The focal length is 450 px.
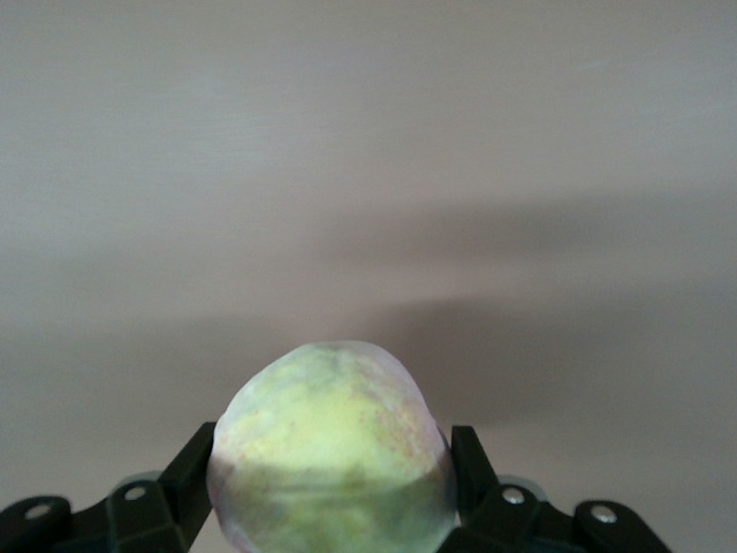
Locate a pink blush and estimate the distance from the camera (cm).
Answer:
(332,447), 11.5 cm

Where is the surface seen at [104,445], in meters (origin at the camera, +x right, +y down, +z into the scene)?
(-0.174, 0.109, 0.287)

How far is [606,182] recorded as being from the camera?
0.24 meters

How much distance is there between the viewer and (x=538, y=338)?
0.26 metres

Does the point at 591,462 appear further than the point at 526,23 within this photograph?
Yes

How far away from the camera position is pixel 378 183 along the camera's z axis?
0.24 metres

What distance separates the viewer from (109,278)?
0.26m

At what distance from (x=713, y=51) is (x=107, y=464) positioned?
42.4 cm

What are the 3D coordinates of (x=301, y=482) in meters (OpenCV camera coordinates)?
(-0.018, 0.052, 0.112)

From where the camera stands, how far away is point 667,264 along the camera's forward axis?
0.25m

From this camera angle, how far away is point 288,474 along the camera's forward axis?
11.3 cm

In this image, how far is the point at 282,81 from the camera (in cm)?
23.6

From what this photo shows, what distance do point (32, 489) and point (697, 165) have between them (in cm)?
45.2

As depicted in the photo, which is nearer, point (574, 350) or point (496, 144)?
point (496, 144)

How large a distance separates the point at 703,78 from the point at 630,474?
0.23 meters

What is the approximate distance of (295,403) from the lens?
12.2 cm

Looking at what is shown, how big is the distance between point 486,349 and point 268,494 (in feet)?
0.58

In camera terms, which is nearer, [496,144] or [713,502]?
[496,144]
